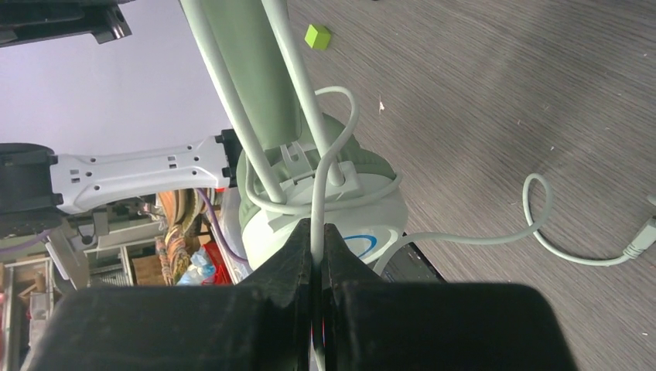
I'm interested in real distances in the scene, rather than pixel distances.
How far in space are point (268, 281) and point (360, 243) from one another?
0.10 m

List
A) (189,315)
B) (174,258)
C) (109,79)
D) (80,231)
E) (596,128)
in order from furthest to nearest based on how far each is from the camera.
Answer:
(174,258) > (80,231) > (109,79) > (596,128) > (189,315)

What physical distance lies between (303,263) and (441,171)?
0.959 feet

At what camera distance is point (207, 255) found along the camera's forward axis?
296.1 centimetres

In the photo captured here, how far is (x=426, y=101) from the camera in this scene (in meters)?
0.36

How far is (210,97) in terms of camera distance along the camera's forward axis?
743 millimetres

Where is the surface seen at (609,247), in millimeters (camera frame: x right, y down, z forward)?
(210, 43, 243)

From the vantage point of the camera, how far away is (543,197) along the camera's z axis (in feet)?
0.90

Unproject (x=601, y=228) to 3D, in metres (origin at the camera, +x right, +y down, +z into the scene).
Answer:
(0.206, 0.029, 0.245)

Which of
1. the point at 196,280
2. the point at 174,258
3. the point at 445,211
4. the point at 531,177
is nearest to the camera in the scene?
the point at 531,177

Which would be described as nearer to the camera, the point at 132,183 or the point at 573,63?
the point at 573,63

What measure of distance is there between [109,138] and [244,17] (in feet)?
2.31

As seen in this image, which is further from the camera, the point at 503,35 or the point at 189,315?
the point at 503,35

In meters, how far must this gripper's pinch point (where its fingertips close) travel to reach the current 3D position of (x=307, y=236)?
0.03

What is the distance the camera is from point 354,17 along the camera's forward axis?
43.4 cm

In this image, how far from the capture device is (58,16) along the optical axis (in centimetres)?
14.3

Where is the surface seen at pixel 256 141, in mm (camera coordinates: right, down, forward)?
(-26, -19, 130)

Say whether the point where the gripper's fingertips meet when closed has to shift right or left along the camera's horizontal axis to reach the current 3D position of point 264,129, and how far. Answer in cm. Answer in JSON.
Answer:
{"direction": "left", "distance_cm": 2.3}

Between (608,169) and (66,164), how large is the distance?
52.0cm

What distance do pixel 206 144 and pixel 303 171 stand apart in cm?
31.1

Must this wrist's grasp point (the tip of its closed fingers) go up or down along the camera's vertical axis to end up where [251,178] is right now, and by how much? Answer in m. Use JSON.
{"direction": "up", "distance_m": 0.023}

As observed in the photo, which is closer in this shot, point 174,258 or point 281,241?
point 281,241

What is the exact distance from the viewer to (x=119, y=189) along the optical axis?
39.4cm

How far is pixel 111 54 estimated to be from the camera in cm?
59.0

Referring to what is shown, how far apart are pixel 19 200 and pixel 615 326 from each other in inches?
22.25

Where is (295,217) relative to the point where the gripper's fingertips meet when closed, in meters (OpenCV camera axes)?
(-0.010, -0.005, 0.002)

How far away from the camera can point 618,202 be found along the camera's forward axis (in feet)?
0.77
